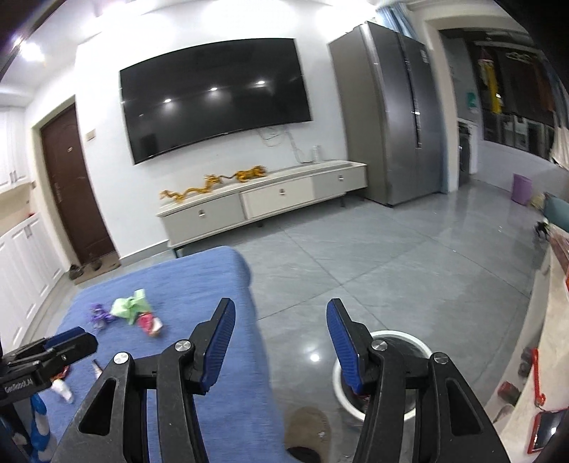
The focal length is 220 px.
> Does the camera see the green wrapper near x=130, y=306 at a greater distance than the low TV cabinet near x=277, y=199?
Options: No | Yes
No
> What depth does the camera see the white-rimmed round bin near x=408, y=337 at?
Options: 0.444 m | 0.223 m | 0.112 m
0.444 m
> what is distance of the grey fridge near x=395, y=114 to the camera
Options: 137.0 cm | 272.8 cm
137.0 cm
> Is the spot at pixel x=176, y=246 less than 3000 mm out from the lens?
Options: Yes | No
Yes
